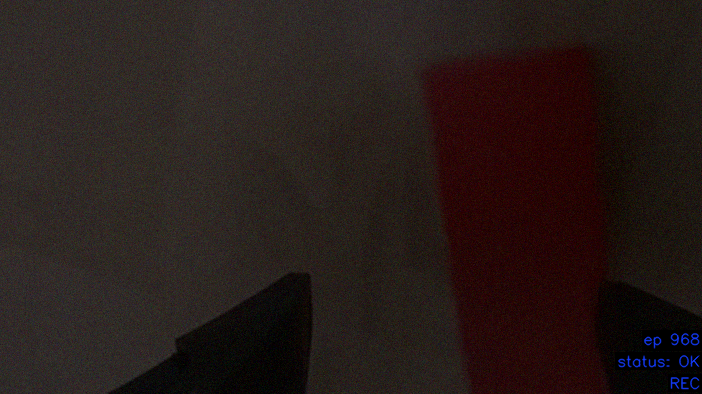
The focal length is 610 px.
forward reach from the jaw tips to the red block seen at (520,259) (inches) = 0.6
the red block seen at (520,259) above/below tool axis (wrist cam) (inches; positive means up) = 0.2
